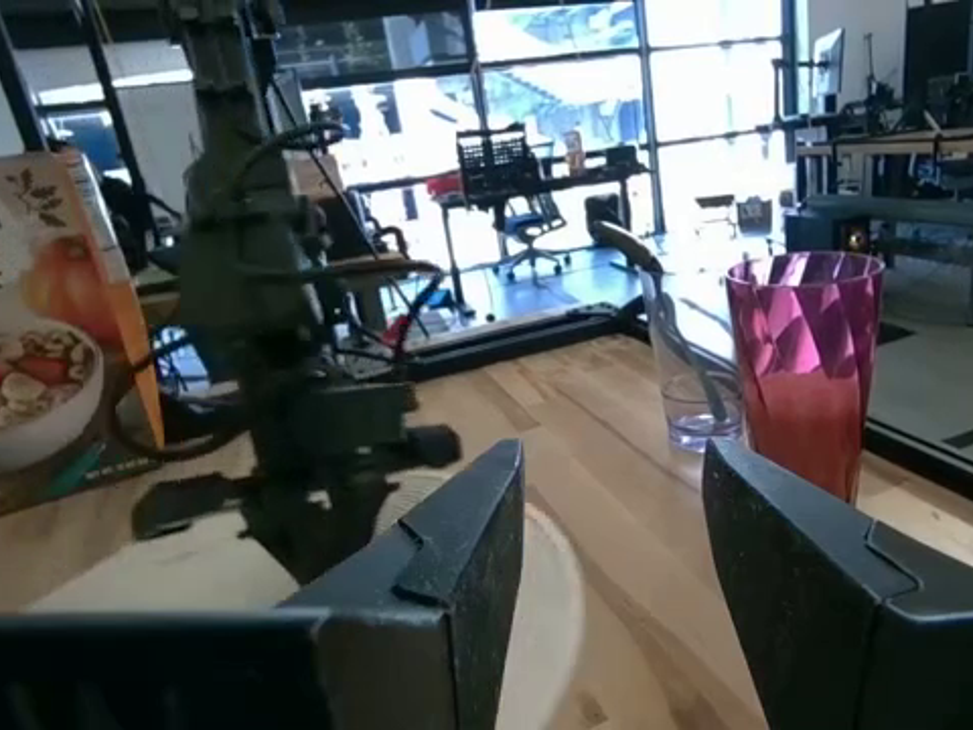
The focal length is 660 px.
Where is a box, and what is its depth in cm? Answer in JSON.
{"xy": [35, 343], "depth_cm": 55.8}
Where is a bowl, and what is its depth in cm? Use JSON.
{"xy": [9, 449], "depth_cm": 56.7}
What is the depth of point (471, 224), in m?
4.501
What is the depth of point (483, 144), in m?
4.323
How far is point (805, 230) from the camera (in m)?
3.631
